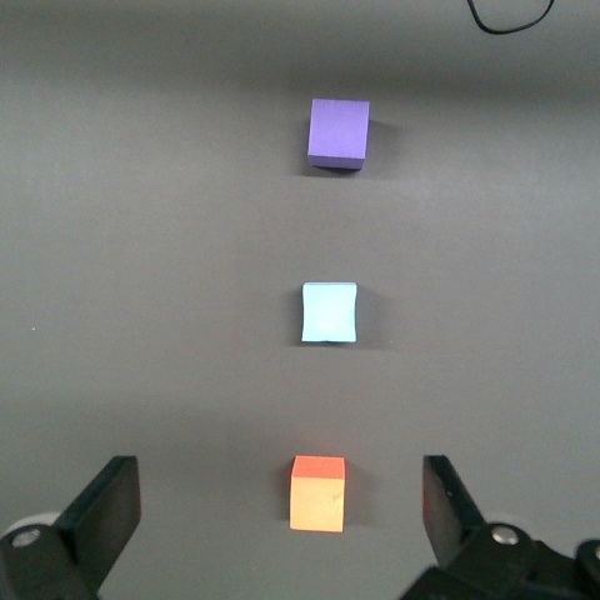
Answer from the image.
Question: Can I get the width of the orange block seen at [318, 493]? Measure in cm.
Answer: About 6.2 cm

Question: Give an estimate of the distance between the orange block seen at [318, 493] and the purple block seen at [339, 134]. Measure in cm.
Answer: About 40.4 cm

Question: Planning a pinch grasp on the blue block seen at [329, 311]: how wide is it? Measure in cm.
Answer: About 6.5 cm

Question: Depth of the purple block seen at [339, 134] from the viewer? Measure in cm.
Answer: About 52.5 cm

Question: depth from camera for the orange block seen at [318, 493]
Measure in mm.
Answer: About 555 mm

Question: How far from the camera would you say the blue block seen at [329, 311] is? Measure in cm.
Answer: About 57.3 cm

